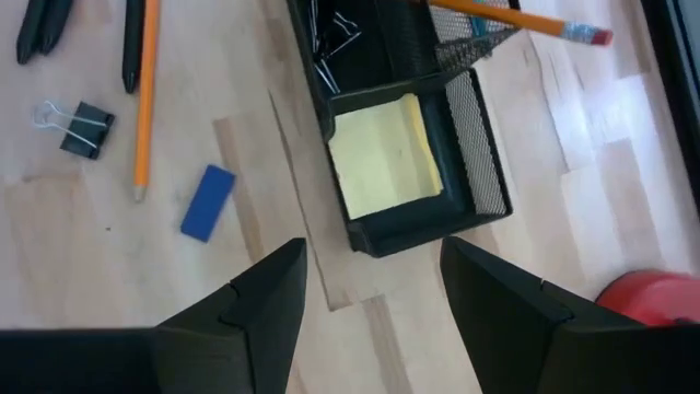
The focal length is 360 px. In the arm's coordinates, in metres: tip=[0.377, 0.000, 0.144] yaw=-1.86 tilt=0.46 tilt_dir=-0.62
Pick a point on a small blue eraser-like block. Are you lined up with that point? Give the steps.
Small blue eraser-like block: at (214, 187)
Going straight down, the gripper lands at: (329, 238)
Gap right in the image ≈ -0.079 m
Gap up in the image ≈ 0.035 m
Image right, in the arm's axes = (cos(yaw), sin(yaw)) = (cos(-1.86), sin(-1.86)) = (-0.285, -0.958)
Image up, in the arm's axes = (-sin(yaw), cos(yaw)) = (0.958, -0.285)
Move = gap right × image right + gap up × image up = -0.079 × (-0.285, -0.958) + 0.035 × (0.958, -0.285) = (0.056, 0.066) m
Goal = tip + move = (0.377, 0.000) + (0.056, 0.066) = (0.433, 0.066) m
Distance to move = √(0.056² + 0.066²) = 0.087 m
Lined up (within 0.02 m)? 0.087 ≥ 0.02, so no
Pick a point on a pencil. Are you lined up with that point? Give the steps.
Pencil: at (142, 164)
Going straight down, the gripper lands at: (329, 238)
Gap right in the image ≈ -0.125 m
Gap up in the image ≈ 0.049 m
Image right, in the arm's axes = (cos(yaw), sin(yaw)) = (cos(-1.86), sin(-1.86)) = (-0.285, -0.958)
Image up, in the arm's axes = (-sin(yaw), cos(yaw)) = (0.958, -0.285)
Move = gap right × image right + gap up × image up = -0.125 × (-0.285, -0.958) + 0.049 × (0.958, -0.285) = (0.083, 0.106) m
Goal = tip + move = (0.377, 0.000) + (0.083, 0.106) = (0.460, 0.106) m
Distance to move = √(0.083² + 0.106²) = 0.135 m
Lined up (within 0.02 m)? 0.135 ≥ 0.02, so no
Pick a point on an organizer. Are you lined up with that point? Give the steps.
Organizer: at (417, 49)
Going straight down, the gripper lands at: (329, 238)
Gap right in the image ≈ 0.063 m
Gap up in the image ≈ 0.141 m
Image right, in the arm's axes = (cos(yaw), sin(yaw)) = (cos(-1.86), sin(-1.86)) = (-0.285, -0.958)
Image up, in the arm's axes = (-sin(yaw), cos(yaw)) = (0.958, -0.285)
Move = gap right × image right + gap up × image up = 0.063 × (-0.285, -0.958) + 0.141 × (0.958, -0.285) = (0.117, -0.101) m
Goal = tip + move = (0.377, 0.000) + (0.117, -0.101) = (0.494, -0.101) m
Distance to move = √(0.117² + (-0.101)²) = 0.155 m
Lined up (within 0.02 m)? 0.155 ≥ 0.02, so no
